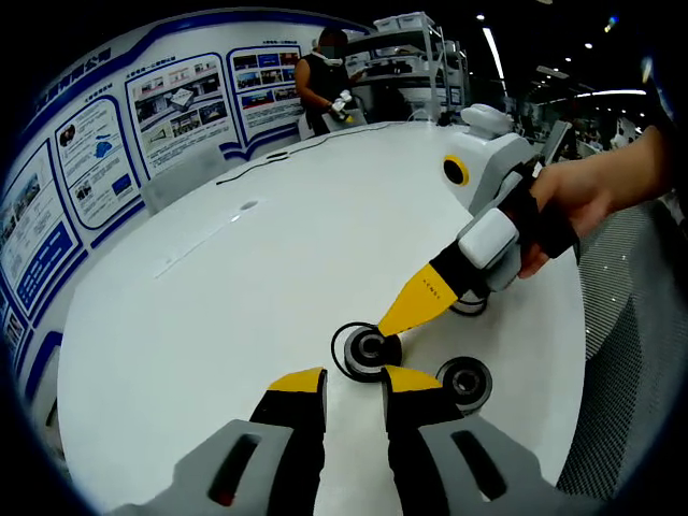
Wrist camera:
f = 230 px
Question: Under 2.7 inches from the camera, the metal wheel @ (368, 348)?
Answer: No.

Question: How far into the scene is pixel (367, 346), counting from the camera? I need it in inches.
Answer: The camera is 6.2 inches from pixel (367, 346).

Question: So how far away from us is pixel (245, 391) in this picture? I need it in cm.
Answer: I'd say 15.4 centimeters.

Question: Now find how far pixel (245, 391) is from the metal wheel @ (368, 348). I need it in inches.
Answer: Best guess: 4.3 inches.

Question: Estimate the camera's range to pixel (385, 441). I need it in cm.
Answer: Approximately 11.7 centimeters.

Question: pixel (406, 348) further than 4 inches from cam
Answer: Yes.

